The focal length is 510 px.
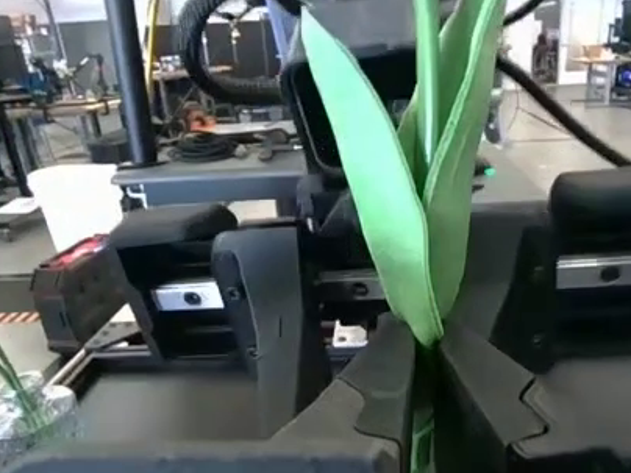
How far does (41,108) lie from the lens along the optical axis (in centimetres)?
402.7

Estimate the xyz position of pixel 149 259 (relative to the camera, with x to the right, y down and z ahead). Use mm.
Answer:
(-55, 8, 178)

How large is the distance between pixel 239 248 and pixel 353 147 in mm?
65

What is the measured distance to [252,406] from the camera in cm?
51.3

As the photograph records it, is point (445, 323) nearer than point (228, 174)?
Yes

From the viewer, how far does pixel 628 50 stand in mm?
4799

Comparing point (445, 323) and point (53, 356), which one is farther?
point (53, 356)

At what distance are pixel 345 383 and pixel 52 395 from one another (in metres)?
0.423

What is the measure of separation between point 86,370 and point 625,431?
559 millimetres

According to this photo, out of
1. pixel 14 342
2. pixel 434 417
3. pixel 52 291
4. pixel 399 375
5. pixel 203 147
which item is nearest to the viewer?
pixel 399 375

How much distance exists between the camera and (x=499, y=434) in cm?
6.0

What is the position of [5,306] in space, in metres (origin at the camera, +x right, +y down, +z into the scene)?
(-1.629, 0.376, 2.863)

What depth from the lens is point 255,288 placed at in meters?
0.146

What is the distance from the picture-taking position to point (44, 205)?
2.978m

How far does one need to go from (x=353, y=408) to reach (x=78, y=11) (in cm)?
542.7

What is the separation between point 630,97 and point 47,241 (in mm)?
5572

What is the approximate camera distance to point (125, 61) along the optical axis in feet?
3.097

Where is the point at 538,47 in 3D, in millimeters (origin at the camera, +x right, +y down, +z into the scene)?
(2203, -1874, 4789)

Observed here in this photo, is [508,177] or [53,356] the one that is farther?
[53,356]

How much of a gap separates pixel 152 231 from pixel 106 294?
2409mm

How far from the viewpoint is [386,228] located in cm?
9.7

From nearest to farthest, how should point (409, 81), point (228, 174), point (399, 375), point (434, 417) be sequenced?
point (399, 375)
point (434, 417)
point (409, 81)
point (228, 174)

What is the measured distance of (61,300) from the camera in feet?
7.044
